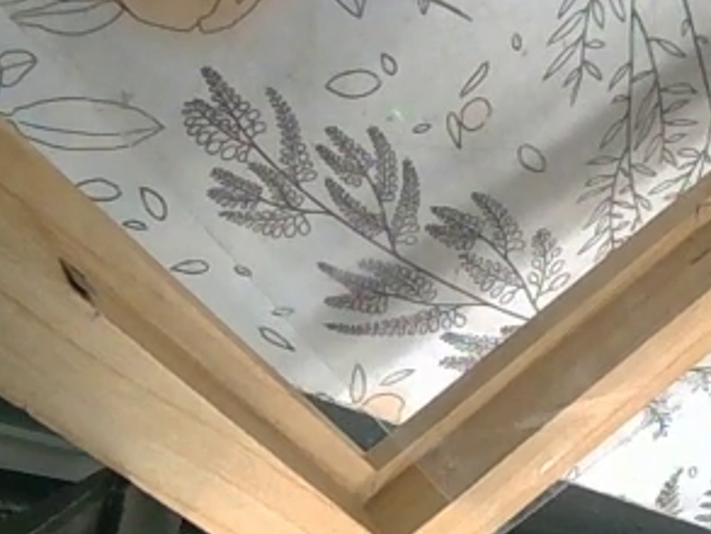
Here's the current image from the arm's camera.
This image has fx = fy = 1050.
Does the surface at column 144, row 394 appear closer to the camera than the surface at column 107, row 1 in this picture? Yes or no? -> yes
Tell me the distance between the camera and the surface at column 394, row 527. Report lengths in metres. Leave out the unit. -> 0.167
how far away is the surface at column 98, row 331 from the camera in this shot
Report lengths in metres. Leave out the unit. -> 0.118
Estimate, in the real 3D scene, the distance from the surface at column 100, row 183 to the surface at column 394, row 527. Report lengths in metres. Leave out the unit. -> 0.070
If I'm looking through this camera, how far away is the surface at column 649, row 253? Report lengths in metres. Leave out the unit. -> 0.170
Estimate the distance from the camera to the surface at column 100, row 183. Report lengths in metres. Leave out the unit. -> 0.163
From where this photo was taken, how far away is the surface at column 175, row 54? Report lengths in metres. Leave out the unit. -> 0.155
